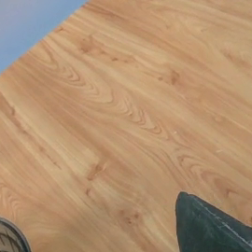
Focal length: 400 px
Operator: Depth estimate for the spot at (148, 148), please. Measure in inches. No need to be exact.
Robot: around 21 in
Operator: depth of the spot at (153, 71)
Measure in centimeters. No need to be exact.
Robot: around 62 cm
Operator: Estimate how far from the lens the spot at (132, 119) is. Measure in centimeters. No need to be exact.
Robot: around 58 cm
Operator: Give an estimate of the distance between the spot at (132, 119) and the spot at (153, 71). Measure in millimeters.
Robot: around 92 mm
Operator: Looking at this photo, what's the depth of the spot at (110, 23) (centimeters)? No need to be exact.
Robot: around 73 cm
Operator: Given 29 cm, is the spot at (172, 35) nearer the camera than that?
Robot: no
